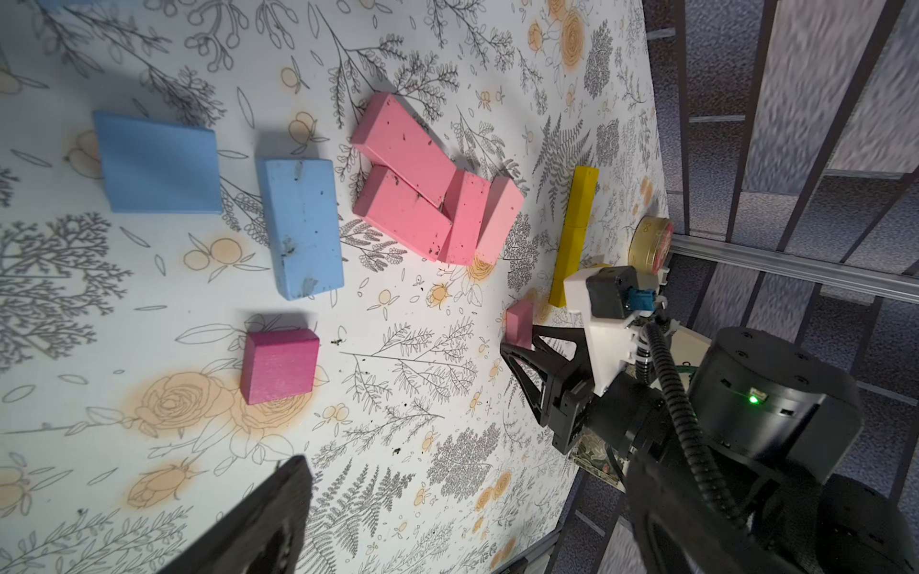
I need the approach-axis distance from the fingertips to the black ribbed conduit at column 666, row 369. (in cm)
5.8

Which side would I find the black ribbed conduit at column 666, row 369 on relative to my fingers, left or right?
right

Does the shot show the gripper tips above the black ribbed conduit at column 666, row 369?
no

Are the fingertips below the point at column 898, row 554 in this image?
no

